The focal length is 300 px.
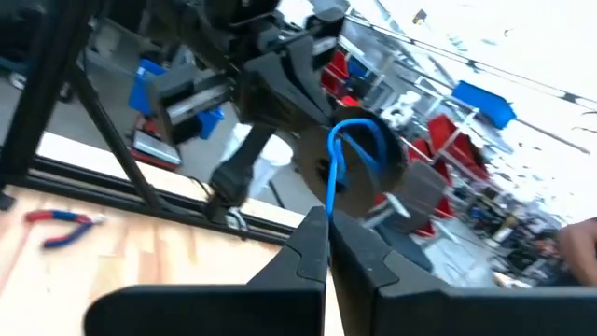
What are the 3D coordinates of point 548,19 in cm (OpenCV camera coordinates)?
(281.3, -169.8, 337.9)

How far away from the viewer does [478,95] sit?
2863 millimetres

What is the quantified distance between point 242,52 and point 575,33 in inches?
177.93

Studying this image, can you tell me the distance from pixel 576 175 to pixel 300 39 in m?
5.058

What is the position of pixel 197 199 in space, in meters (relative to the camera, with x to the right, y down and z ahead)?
(-0.251, 0.073, 0.736)

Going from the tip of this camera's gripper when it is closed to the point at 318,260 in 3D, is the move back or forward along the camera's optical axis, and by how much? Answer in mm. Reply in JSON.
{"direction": "back", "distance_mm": 42}

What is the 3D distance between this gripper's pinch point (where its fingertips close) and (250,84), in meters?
0.128

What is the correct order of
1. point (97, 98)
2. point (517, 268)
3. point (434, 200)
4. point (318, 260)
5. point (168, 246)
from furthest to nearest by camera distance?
point (517, 268), point (434, 200), point (168, 246), point (97, 98), point (318, 260)

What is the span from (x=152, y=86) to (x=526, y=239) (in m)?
5.375

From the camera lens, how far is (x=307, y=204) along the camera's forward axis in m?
3.174

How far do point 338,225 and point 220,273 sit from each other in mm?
565

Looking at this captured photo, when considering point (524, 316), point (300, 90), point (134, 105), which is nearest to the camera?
point (524, 316)

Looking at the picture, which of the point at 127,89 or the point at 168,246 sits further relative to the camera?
the point at 127,89

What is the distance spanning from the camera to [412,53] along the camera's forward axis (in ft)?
15.486

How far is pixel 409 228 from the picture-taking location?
7.907 feet

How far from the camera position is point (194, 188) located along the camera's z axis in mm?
770

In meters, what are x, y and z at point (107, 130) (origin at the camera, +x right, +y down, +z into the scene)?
(-0.313, -0.064, 0.487)

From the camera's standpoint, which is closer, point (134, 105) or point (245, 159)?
point (245, 159)

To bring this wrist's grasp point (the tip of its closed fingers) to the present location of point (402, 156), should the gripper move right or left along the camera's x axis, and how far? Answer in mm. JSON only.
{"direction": "right", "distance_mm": 54}

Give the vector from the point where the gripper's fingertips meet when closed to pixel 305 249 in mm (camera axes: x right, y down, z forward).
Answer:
(-9, 1, -36)

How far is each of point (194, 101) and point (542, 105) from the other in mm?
4680

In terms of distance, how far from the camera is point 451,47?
14.296 ft

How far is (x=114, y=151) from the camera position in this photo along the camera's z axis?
0.510 m

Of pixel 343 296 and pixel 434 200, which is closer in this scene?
pixel 343 296

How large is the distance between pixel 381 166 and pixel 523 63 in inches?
185.35

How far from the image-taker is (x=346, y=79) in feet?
15.226

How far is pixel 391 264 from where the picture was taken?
6.6 centimetres
